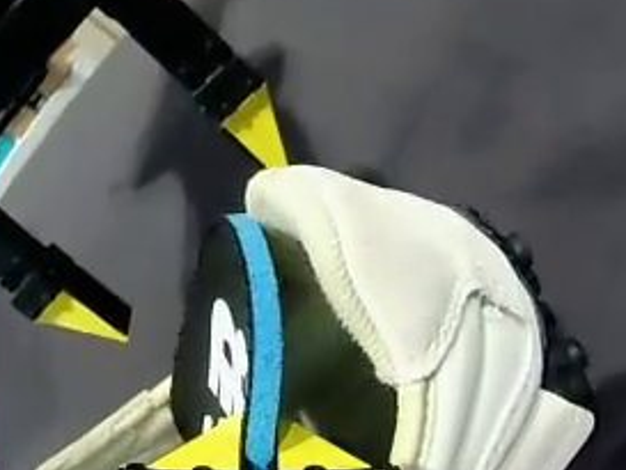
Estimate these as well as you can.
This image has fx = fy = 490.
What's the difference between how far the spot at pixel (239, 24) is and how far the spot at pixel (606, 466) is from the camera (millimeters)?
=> Approx. 347 millimeters.
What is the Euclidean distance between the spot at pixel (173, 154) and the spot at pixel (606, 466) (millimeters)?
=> Approx. 385 millimeters.
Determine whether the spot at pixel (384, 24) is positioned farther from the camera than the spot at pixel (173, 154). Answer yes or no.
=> No.
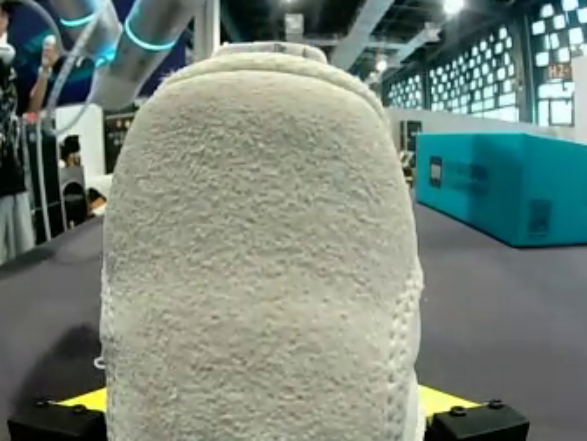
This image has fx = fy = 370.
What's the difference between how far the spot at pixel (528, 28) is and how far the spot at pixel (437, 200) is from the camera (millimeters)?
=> Approx. 4496 millimeters.
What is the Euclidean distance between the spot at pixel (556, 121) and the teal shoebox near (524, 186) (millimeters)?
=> Approx. 6480 millimeters.
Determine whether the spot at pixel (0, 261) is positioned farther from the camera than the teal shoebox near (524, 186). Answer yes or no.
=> Yes.
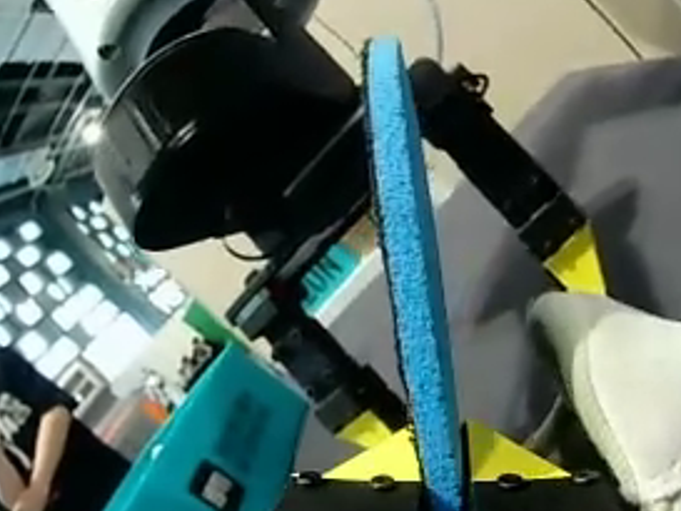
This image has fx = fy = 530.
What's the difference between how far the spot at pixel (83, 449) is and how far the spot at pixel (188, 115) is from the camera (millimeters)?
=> Approx. 1154 millimeters.
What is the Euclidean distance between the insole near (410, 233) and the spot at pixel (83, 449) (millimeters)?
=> Approx. 1499 millimeters.
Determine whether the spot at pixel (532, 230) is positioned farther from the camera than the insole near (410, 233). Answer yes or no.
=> Yes.
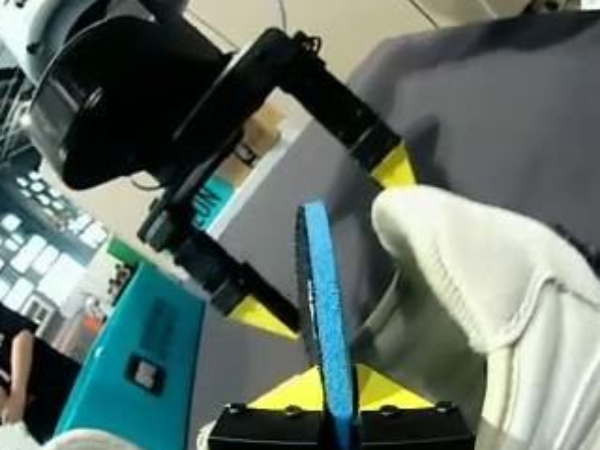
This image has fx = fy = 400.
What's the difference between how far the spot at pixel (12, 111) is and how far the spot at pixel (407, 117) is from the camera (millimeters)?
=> Approx. 5033 millimeters.
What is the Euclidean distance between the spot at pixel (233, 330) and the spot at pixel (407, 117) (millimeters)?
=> Approx. 353 millimeters.
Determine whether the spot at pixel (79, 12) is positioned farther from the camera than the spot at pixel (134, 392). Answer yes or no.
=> No.
